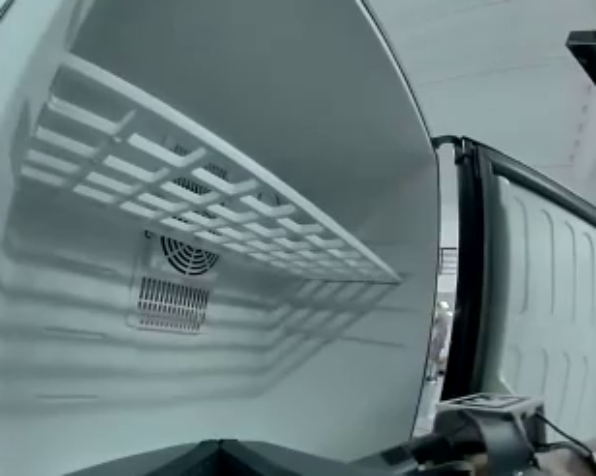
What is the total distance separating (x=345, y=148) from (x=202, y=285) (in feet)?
0.77

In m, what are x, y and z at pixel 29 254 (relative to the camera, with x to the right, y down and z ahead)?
(-0.205, 0.003, 0.167)

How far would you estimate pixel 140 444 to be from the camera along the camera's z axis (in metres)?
0.22

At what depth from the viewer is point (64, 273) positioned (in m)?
0.19

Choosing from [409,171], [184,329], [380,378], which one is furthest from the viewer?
[409,171]

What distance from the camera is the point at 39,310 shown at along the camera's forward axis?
0.17 m

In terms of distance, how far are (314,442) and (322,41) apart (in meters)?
0.44

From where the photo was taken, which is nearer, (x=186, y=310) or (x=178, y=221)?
(x=178, y=221)

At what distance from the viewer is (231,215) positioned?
0.20 meters

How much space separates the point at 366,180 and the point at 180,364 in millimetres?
331

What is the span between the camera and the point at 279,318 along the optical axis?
1.386ft

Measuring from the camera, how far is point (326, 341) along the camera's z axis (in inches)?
14.90

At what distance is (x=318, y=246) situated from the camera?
256 millimetres

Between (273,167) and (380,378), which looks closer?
(380,378)

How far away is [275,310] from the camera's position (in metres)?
0.43

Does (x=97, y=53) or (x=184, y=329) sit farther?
(x=184, y=329)

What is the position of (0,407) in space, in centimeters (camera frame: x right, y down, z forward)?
(-22.5, 12.5, 12.4)

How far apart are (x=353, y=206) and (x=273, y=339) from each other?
22.0 cm

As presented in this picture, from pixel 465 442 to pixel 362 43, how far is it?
304mm

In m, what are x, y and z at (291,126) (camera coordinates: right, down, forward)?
(-0.004, -0.122, 0.326)

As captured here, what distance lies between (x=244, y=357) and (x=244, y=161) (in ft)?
1.01

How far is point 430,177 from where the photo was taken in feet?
1.25

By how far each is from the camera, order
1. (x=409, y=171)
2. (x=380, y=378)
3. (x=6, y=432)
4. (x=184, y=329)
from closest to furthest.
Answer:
(x=6, y=432), (x=184, y=329), (x=380, y=378), (x=409, y=171)
